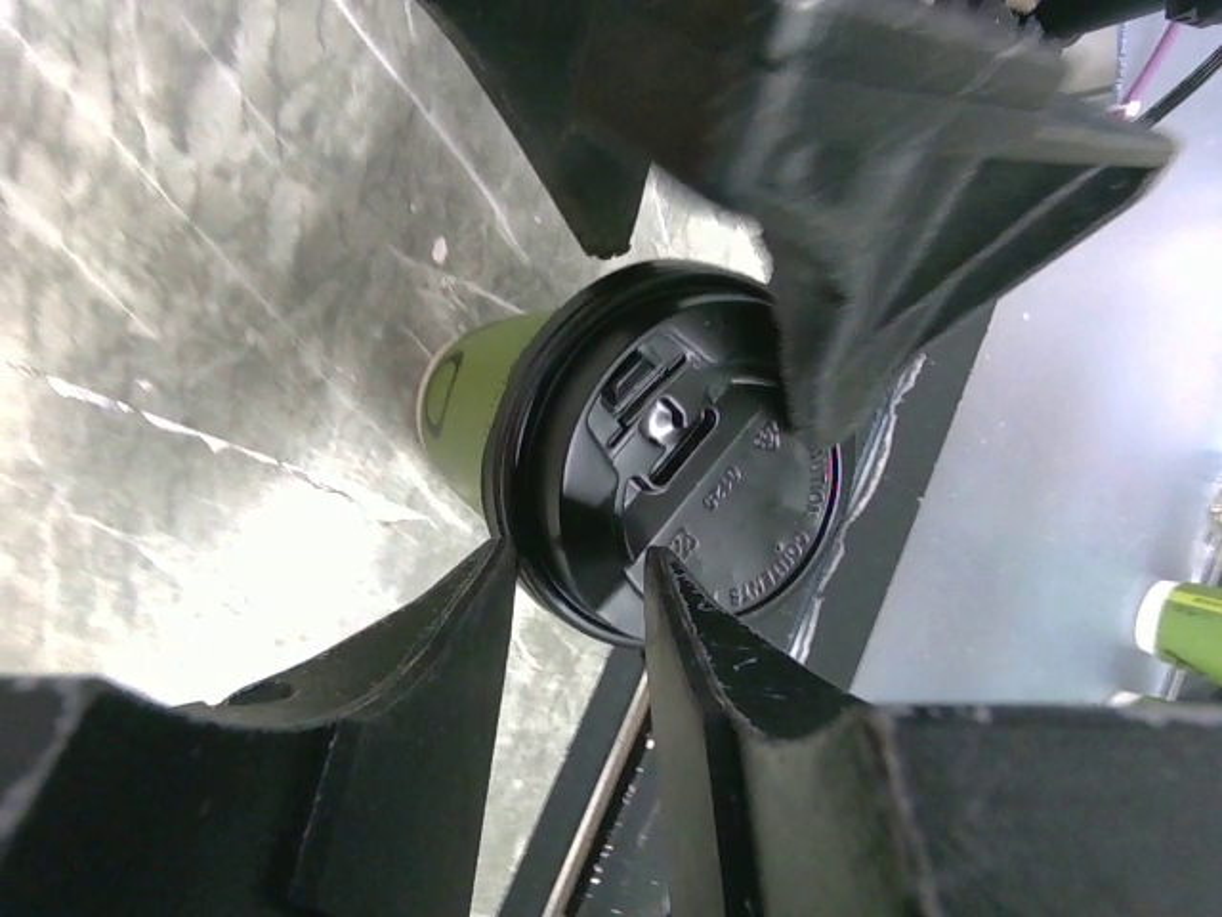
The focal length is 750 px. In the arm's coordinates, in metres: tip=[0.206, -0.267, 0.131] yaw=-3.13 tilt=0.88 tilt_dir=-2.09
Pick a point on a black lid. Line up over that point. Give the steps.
Black lid: at (638, 438)
Spot straight below the gripper: (578, 552)
Error right in the picture ≈ 0.013 m
Error up in the picture ≈ 0.022 m
Picture right, in the arm's axes = (cos(yaw), sin(yaw)) = (cos(-3.13), sin(-3.13)) = (-1.000, -0.012)
Picture up, in the arm's axes = (-sin(yaw), cos(yaw)) = (0.012, -1.000)
Move = error right × picture right + error up × picture up = 0.013 × (-1.000, -0.012) + 0.022 × (0.012, -1.000) = (-0.013, -0.022) m
Goal = tip + move = (0.206, -0.267) + (-0.013, -0.022) = (0.193, -0.289) m
Distance to move = √((-0.013)² + (-0.022)²) = 0.026 m
Already lined up (within 0.02 m)? 0.026 ≥ 0.02, so no
